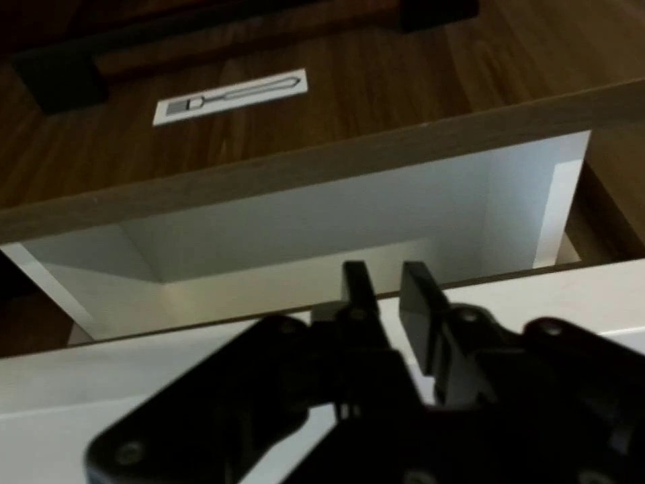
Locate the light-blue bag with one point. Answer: I can't find the light-blue bag in this picture.
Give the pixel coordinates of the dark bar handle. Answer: (177, 27)
